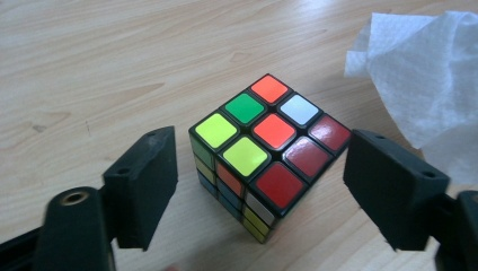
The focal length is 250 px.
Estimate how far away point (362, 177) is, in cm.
8.6
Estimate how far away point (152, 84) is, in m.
0.202
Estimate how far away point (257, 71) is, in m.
0.215
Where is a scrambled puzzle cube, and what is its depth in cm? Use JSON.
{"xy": [265, 154], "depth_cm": 10.4}
